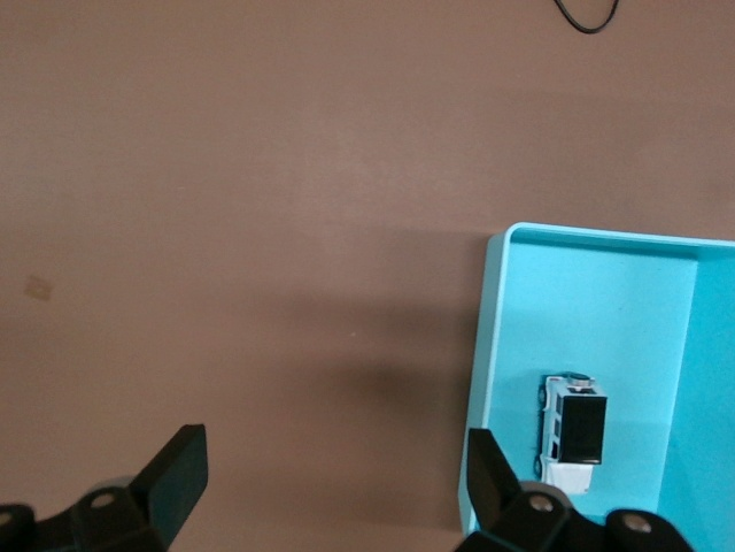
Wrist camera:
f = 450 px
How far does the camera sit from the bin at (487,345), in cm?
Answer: 41.5 cm
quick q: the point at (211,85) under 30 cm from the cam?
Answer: no
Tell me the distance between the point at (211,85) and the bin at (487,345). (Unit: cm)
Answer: 38.9 cm
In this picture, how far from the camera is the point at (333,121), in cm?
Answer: 46.7 cm
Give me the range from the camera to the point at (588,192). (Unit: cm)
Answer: 46.5 cm
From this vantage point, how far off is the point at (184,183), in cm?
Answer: 47.9 cm
